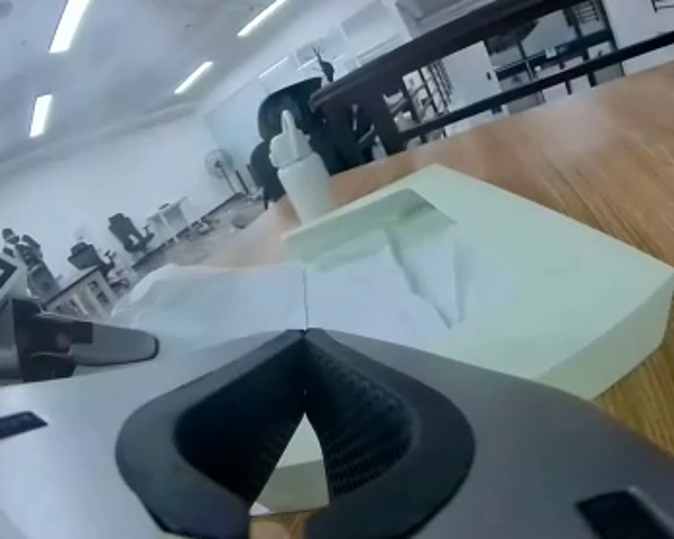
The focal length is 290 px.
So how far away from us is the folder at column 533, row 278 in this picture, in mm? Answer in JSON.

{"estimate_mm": 151}

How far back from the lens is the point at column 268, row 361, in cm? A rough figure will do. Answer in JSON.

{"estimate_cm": 9}

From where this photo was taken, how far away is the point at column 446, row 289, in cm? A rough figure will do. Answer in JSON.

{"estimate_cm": 25}

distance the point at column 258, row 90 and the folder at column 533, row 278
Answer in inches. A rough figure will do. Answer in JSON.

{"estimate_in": 229}

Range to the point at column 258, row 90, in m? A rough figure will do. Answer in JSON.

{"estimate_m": 4.67}

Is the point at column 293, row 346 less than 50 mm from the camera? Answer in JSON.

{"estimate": false}

